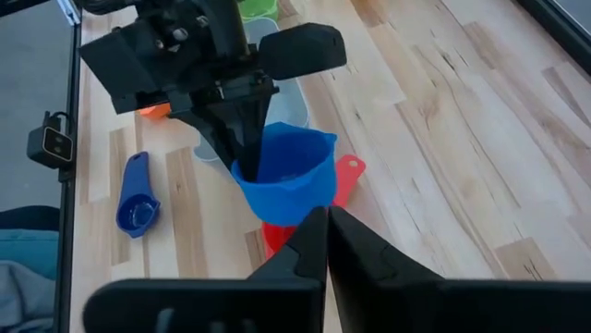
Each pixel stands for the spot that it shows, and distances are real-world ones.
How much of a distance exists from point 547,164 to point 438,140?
0.406 ft

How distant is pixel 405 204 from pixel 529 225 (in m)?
0.132

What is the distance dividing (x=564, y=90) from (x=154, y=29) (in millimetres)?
482

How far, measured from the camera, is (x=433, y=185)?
36.3 centimetres

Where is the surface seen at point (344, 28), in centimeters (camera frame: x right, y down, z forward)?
(7.4, -22.9, 49.2)

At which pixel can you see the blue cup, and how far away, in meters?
(287, 171), 0.267 meters

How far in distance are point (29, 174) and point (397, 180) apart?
175.5 centimetres

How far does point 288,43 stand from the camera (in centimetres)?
17.6

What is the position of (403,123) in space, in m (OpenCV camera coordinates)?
(0.138, -0.060, 0.404)

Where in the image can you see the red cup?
(276, 234)

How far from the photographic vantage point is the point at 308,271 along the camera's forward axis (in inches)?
2.45

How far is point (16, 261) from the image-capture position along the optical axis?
661mm

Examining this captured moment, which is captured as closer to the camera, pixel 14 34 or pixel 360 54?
pixel 360 54

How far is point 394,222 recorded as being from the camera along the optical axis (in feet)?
1.154

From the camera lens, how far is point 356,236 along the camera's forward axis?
8.0cm

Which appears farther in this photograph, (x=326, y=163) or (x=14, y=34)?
(x=14, y=34)

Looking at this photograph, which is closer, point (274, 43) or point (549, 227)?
point (274, 43)

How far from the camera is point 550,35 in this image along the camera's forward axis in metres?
0.426

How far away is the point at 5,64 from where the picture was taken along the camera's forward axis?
1.782 m
